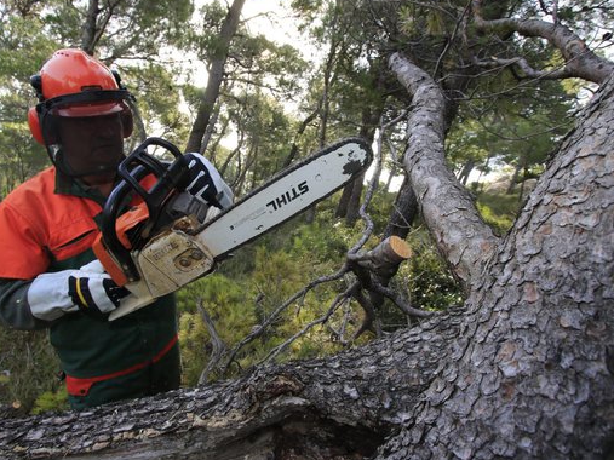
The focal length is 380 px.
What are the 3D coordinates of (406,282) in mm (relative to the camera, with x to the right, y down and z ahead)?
(692, 369, 2663)

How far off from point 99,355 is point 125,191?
2.57ft

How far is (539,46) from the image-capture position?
11.3ft

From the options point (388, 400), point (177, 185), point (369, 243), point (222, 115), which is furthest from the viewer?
point (222, 115)

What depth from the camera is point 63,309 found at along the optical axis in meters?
1.39

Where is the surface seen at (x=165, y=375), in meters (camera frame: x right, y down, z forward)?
(-0.71, 0.73, 1.86)

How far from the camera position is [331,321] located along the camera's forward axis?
3213 mm

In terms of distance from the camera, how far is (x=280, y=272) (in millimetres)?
3616

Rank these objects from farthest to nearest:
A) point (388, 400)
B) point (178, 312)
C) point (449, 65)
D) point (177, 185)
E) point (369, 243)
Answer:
point (369, 243), point (178, 312), point (449, 65), point (177, 185), point (388, 400)

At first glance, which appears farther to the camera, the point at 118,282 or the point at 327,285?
the point at 327,285

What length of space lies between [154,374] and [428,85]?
2.62m

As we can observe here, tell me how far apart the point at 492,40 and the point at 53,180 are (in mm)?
3254

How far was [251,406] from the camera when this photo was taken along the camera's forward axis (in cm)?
100

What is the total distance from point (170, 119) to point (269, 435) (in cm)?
1336

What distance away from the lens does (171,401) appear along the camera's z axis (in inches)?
44.7

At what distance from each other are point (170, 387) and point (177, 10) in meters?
6.37

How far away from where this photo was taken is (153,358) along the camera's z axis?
1766 millimetres

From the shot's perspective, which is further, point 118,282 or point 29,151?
point 29,151

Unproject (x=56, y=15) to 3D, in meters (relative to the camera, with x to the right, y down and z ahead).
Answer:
(-3.96, -3.39, 5.81)

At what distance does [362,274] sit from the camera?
208 cm

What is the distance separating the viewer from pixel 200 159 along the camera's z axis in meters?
1.61

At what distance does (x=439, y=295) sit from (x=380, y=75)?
2642 millimetres

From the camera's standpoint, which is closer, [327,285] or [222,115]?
[327,285]
